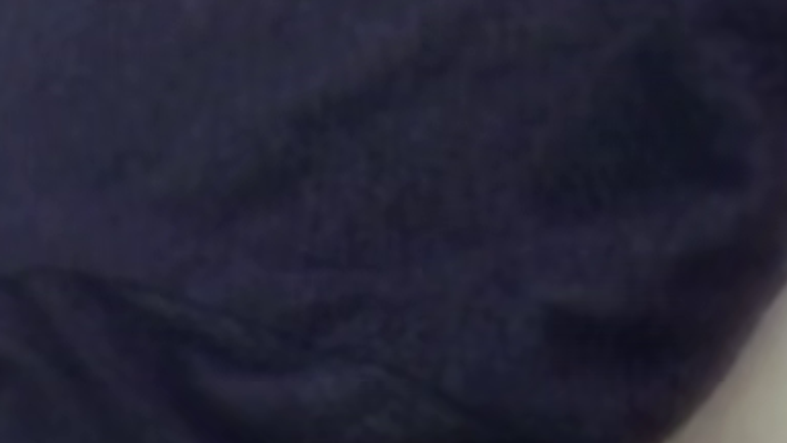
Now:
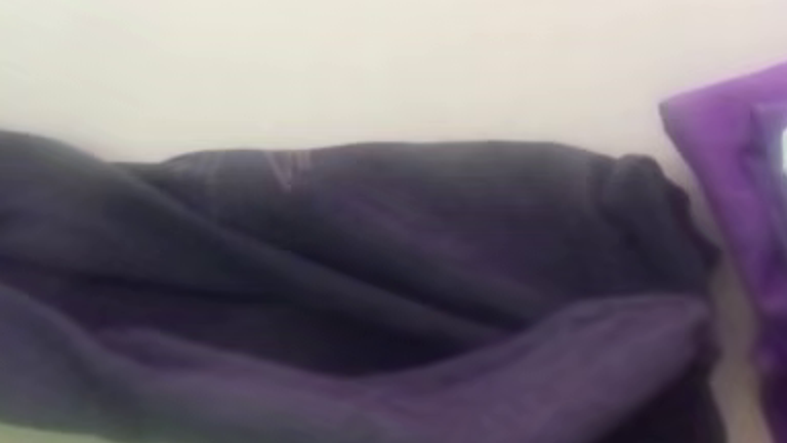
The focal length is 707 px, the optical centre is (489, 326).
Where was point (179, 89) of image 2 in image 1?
out of view
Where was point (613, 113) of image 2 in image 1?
out of view
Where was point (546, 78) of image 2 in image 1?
out of view
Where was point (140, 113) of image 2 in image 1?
out of view
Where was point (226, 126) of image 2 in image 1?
out of view
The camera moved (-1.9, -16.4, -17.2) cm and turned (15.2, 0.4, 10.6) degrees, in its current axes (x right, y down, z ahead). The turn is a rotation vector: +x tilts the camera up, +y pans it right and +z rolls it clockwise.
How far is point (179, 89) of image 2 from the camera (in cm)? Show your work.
Same point in image 1: out of view, so can't triangulate
Depth ≈ 40.9 cm
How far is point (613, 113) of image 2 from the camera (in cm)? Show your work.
Same point in image 1: out of view, so can't triangulate
Depth ≈ 34.1 cm
